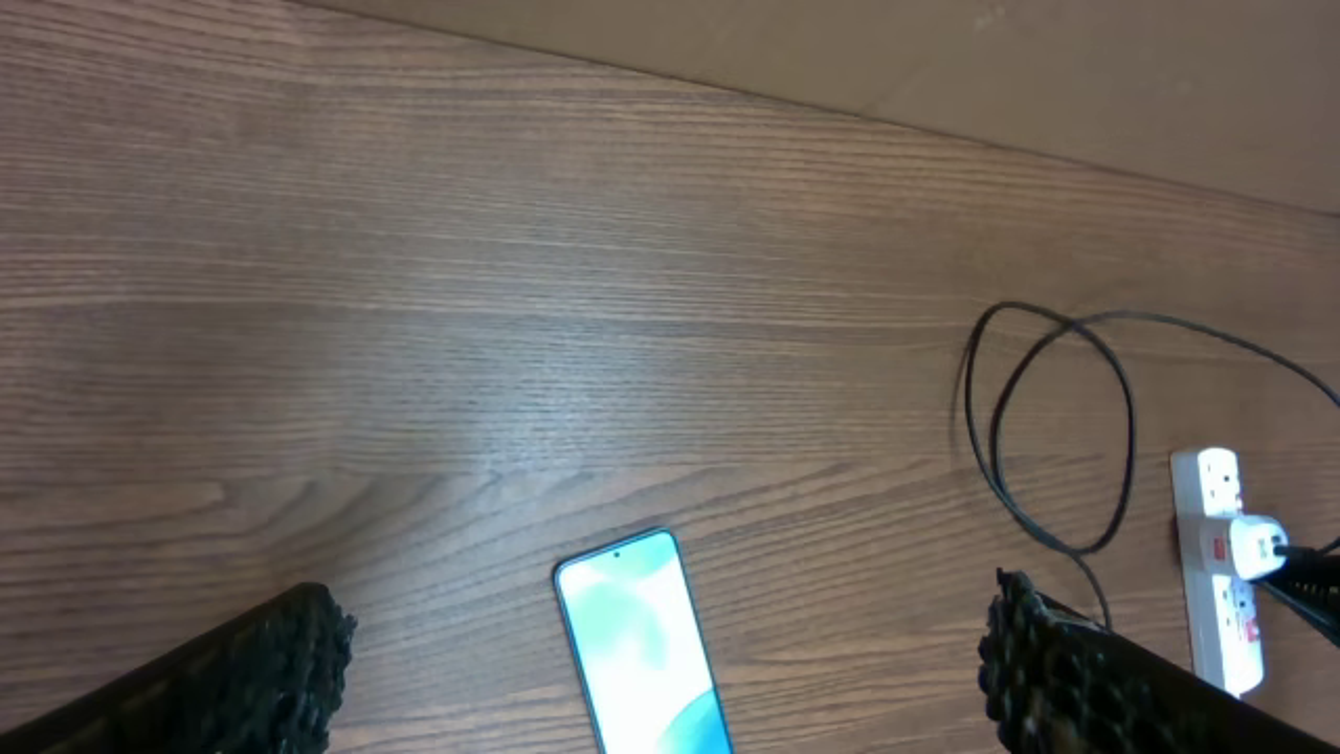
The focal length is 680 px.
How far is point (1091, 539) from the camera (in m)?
0.562
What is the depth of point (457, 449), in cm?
37.3
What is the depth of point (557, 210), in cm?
41.0
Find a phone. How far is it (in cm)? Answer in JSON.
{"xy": [620, 585], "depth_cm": 39.0}
